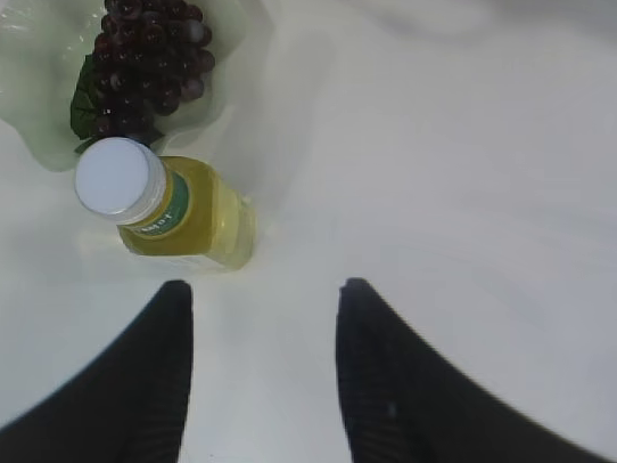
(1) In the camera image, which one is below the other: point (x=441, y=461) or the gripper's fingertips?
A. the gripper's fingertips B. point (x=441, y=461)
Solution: B
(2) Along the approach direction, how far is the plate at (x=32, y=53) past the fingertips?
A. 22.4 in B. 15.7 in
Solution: B
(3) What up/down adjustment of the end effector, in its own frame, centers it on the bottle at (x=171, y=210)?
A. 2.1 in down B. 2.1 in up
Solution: A
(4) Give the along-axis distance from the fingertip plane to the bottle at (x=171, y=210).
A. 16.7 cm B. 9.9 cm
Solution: A
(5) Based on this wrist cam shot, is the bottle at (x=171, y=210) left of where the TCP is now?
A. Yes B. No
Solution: A
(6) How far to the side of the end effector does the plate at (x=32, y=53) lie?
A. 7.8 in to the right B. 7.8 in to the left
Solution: B
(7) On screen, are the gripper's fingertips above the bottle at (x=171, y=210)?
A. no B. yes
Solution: A
